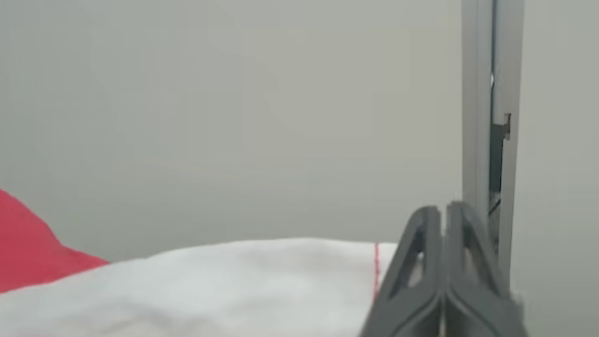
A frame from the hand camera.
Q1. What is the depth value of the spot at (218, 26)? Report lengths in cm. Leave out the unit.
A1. 71.9

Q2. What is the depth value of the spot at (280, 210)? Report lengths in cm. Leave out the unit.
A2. 78.2

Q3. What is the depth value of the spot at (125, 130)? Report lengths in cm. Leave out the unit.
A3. 84.9

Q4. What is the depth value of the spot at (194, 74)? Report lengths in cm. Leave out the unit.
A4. 76.2

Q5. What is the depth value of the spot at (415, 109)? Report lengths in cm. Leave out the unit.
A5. 63.7

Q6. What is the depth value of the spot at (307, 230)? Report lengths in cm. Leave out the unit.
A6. 77.3

